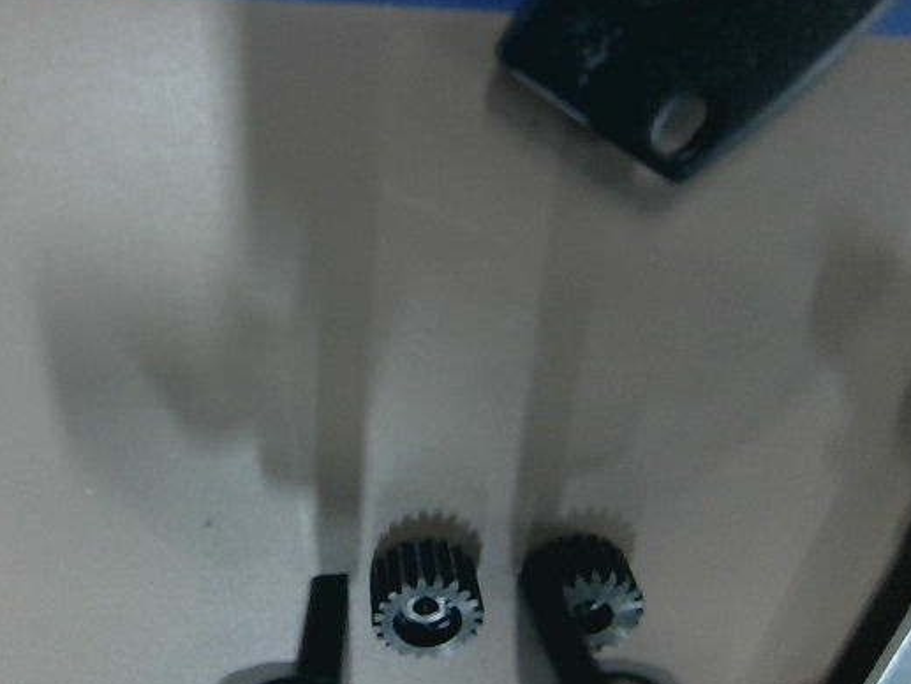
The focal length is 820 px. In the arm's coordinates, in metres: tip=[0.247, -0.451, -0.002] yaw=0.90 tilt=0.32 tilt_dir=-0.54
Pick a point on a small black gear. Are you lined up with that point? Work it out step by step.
Small black gear: pixel (427, 610)
Spot straight below the gripper: (432, 624)
Offset right in the image ~ -0.001 m
Offset up in the image ~ 0.003 m
Image right, in the arm's axes = (cos(yaw), sin(yaw)) = (cos(0.90), sin(0.90)) = (0.622, 0.783)
Image up, in the arm's axes = (-sin(yaw), cos(yaw)) = (-0.783, 0.622)
Move = offset right * image right + offset up * image up = -0.001 * (0.622, 0.783) + 0.003 * (-0.783, 0.622) = (-0.003, 0.001) m
Goal = tip + move = (0.247, -0.451) + (-0.003, 0.001) = (0.244, -0.450) m
Distance to move = sqrt((-0.003)**2 + 0.001**2) = 0.003 m
Lined up (within 0.02 m)? 0.003 < 0.02, so yes
